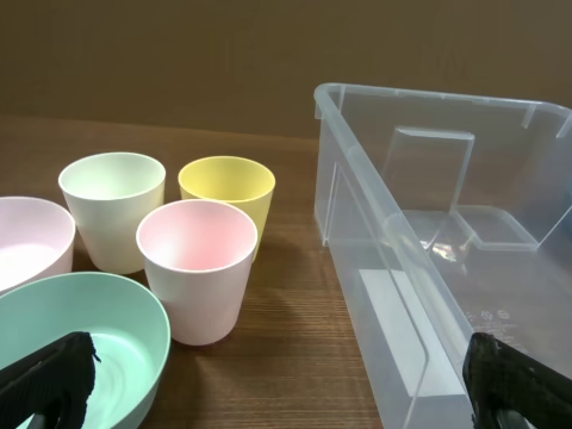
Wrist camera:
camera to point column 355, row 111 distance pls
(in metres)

0.390m

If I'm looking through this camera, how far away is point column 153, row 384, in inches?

7.6in

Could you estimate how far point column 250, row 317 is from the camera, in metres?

0.299m

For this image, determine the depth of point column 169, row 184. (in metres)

0.449m

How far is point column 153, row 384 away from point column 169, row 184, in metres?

0.291m

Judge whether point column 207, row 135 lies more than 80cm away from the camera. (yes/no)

no

